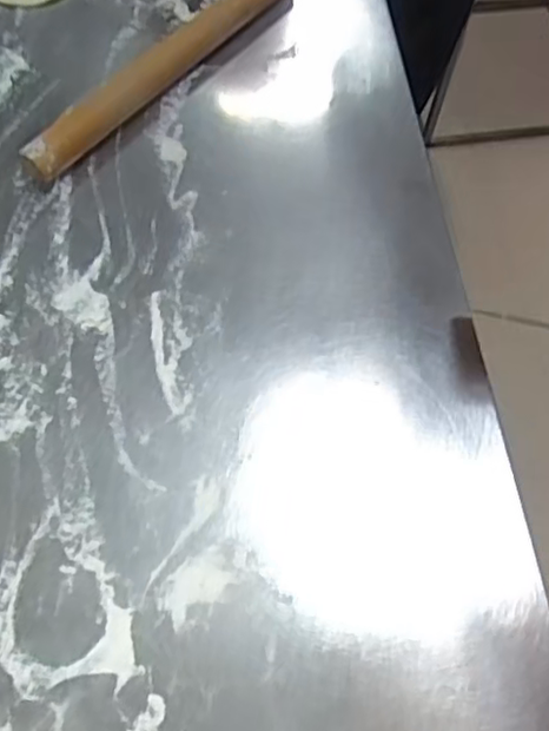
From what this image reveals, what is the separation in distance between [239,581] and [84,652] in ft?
0.343

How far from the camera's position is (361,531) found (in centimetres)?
50.8

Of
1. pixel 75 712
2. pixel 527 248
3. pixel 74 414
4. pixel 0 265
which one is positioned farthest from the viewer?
pixel 527 248

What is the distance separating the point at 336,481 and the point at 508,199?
1.293 meters

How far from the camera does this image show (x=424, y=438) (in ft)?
1.750

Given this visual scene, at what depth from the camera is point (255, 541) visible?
49.5 cm

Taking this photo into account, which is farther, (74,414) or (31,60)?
(31,60)

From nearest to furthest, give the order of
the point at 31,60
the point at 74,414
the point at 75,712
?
the point at 75,712 → the point at 74,414 → the point at 31,60

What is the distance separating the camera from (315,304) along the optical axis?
569 mm

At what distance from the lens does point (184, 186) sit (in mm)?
612

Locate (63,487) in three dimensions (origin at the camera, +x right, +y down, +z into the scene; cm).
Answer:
(-14.3, 8.2, 50.8)

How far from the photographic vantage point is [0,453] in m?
0.517

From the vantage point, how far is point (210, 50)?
657 millimetres

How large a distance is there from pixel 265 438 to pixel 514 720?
23.3 centimetres

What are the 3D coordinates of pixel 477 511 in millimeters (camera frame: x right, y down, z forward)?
(139, 99, 513)

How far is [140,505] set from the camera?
0.503 m

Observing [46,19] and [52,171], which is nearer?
[52,171]

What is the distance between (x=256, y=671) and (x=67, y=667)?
11.6 centimetres

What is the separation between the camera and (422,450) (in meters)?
0.531

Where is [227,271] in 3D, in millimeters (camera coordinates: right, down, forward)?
(-36, -72, 574)

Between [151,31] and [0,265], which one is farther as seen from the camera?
[151,31]

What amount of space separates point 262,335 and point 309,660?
226mm

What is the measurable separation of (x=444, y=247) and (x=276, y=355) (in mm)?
162
